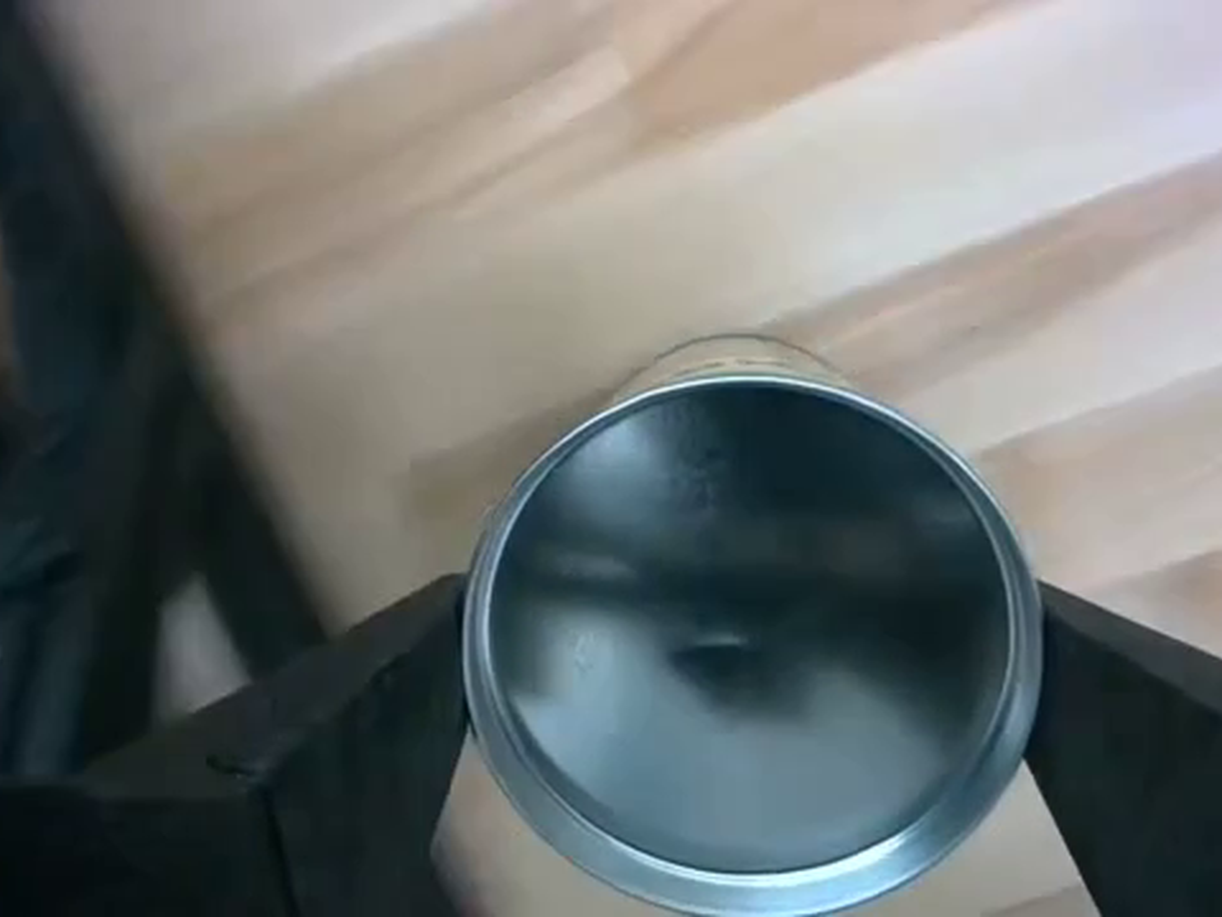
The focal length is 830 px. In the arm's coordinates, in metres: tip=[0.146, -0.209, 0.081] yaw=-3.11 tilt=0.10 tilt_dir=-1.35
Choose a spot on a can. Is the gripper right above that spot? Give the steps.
Can: pixel (749, 625)
Where the gripper would land: (737, 609)
Error right in the image ~ 0.002 m
Error up in the image ~ 0.000 m
Image right, in the arm's axes = (cos(yaw), sin(yaw)) = (cos(-3.11), sin(-3.11)) = (-1.000, -0.032)
Image up, in the arm's axes = (-sin(yaw), cos(yaw)) = (0.032, -1.000)
Move = error right * image right + error up * image up = 0.002 * (-1.000, -0.032) + 0.000 * (0.032, -1.000) = (-0.002, 0.000) m
Target = tip + move = (0.146, -0.209) + (-0.002, 0.000) = (0.144, -0.209) m
Distance to move = sqrt((-0.002)**2 + 0.000**2) = 0.002 m
Lined up (within 0.02 m)? 0.002 < 0.02, so yes
